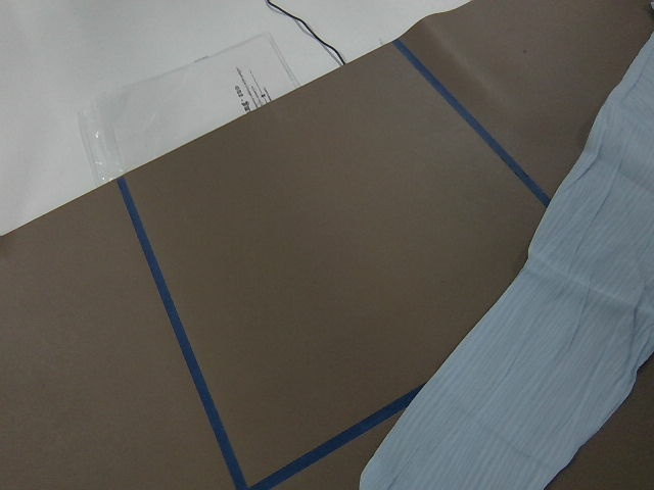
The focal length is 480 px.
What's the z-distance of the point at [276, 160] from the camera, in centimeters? Around 56.7 centimeters.
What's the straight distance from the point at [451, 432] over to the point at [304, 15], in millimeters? About 714 millimeters, straight-line.
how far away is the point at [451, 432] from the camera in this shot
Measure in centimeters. The point at [451, 432] sits about 41.6 centimeters away.
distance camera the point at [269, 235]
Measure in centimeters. Depth: 52.2 centimeters.
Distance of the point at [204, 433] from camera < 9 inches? no
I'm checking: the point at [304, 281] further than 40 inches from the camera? no
